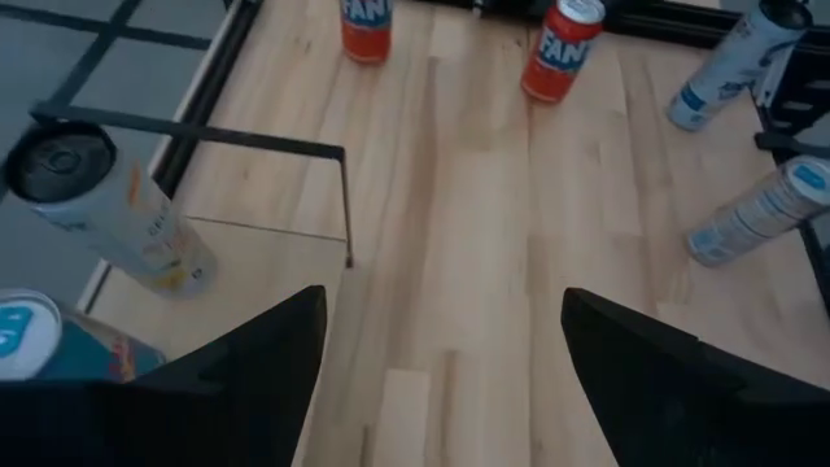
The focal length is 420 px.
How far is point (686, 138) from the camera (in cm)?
56.0
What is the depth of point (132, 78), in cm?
159.2
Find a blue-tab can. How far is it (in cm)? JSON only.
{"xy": [59, 345], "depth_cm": 20.7}
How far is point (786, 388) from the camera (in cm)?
6.0
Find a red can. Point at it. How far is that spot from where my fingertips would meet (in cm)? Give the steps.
Where the fingertips would meet: at (456, 310), depth ≈ 11.0 cm
Red can: at (572, 26), depth ≈ 45.9 cm
Forward = object depth - fingertip depth = 45.9 - 11.0 = 34.9 cm
Right of the fingertips ≈ 16.0 cm
Down from the fingertips ≈ -25.1 cm
Total distance = sqrt(forward^2 + right^2 + down^2) = sqrt(34.9^2 + 16.0^2 + (-25.1)^2) = 45.9 cm
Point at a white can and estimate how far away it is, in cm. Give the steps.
Position in the image: (787, 199)
Opposite edges: (750, 191), (776, 237)
Apparent size = sqrt((776 - 750)^2 + (237 - 191)^2) = 53 px
Physical size ≈ 5.0 cm
Distance = focal length * physical size / apparent size = 420 * 5.0 / 53 = 39.6 cm
